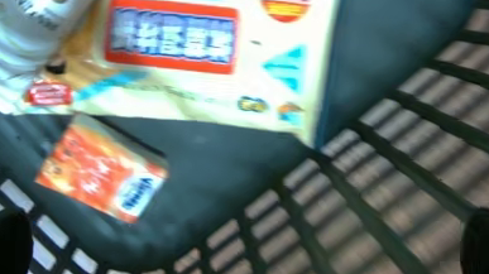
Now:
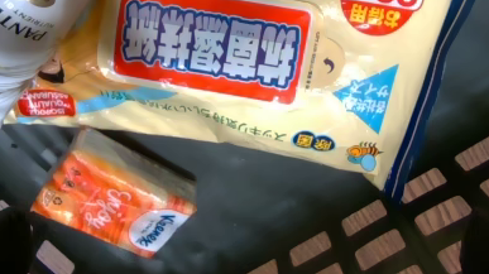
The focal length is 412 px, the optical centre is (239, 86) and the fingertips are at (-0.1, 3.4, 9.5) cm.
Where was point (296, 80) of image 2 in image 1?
[235, 56]
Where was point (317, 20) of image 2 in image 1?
[245, 14]
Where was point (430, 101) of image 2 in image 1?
[332, 70]
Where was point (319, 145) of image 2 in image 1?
[257, 107]
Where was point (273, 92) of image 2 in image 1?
[219, 66]
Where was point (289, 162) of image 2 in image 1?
[239, 135]
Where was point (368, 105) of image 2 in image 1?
[287, 73]
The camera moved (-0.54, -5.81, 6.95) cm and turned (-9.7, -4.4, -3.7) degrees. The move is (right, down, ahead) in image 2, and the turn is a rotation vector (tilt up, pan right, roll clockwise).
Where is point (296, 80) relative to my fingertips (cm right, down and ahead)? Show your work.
Match in image 1: (235, 56)
Lens distortion: small
Without the rotation = (235, 56) rotated by (9.7, 4.4, 3.7) degrees = (271, -15)
Parallax in y = -15 − 80 = -95 px
Pixels from centre = -15 − 86 = -101 px
Depth = (focal length × move down − pixels from centre × move ahead) ÷ parallax = (412 × (-5.81) − (-101) × 6.95) ÷ (-95) = (-2393.72 − (-701.95)) ÷ (-95) = -1691.77 ÷ (-95) = 17.8 cm
Right of the camera = (x − centre x) × depth ÷ focal length = (296 − 239) × 17.8 ÷ 412 = 2.5 cm
Down from the camera = (y − centre y) × depth ÷ focal length = (80 − 86) × 17.8 ÷ 412 = -0.3 cm
From the fingertips = (right, down, depth) − fingertips = (2.5, -0.3, 17.8) − (-0.1, 3.4, 9.5) = (2.6, -3.7, 8.3) cm
Would closing now pinch that exact spot? no
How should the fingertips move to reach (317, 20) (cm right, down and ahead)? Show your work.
Match in image 1: (245, 14)
Lens distortion: small
Without the rotation = (245, 14) rotated by (9.7, 4.4, 3.7) degrees = (285, -60)
Parallax in y = -60 − 20 = -80 px
Pixels from centre = -60 − 86 = -146 px
Depth = (focal length × move down − pixels from centre × move ahead) ÷ parallax = (412 × (-5.81) − (-146) × 6.95) ÷ (-80) = (-2393.72 − (-1014.7)) ÷ (-80) = -1379.02 ÷ (-80) = 17.2 cm
Right of the camera = (x − centre x) × depth ÷ focal length = (317 − 239) × 17.2 ÷ 412 = 3.3 cm
Down from the camera = (y − centre y) × depth ÷ focal length = (20 − 86) × 17.2 ÷ 412 = -2.8 cm
From the fingertips = (right, down, depth) − fingertips = (3.3, -2.8, 17.2) − (-0.1, 3.4, 9.5) = (3.4, -6.2, 7.7) cm
Would closing now pinch that exact spot? no
